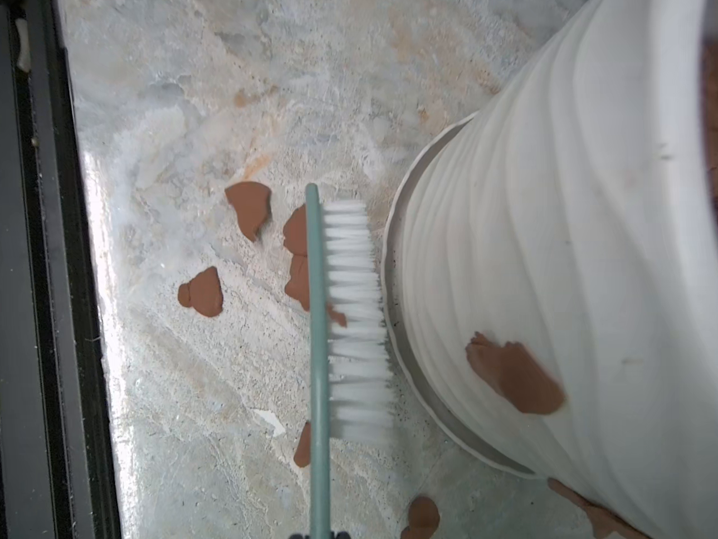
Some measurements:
<question>Tell me how far into the scene the black rail at (1, 285) sits, measured from the camera. (in inches)</question>
<answer>6.7</answer>
<question>How far into the scene is the spot at (30, 503), counting from the camera, in inches?</question>
<answer>6.9</answer>
<question>Give me the range from the camera to the spot at (586, 255). (in inches)</question>
<answer>3.4</answer>
<question>Estimate how far the spot at (646, 245) lies from the black rail at (1, 285) in the physical scene. (in inches)</question>
<answer>10.1</answer>
<question>Give the depth of the spot at (464, 470) relative to the camera. (in inches)</question>
<answer>10.0</answer>
<question>i need the depth for the spot at (646, 245)
(in inches)</question>
<answer>3.0</answer>
